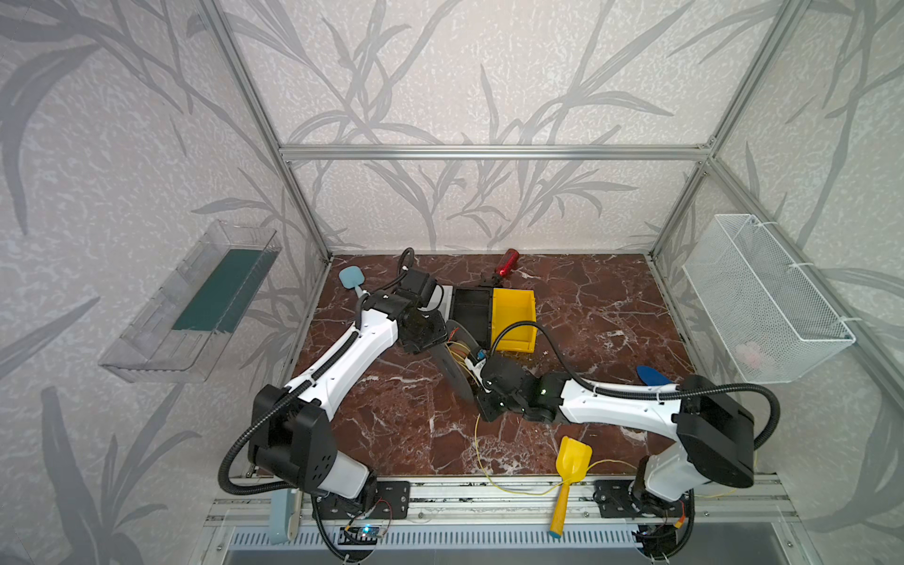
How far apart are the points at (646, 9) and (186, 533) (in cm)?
143.3
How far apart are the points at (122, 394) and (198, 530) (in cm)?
36.6
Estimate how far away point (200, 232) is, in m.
0.721
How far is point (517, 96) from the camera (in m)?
0.878
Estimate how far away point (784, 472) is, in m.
0.772
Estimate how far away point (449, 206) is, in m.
1.137
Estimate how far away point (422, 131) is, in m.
0.941
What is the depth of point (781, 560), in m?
0.701
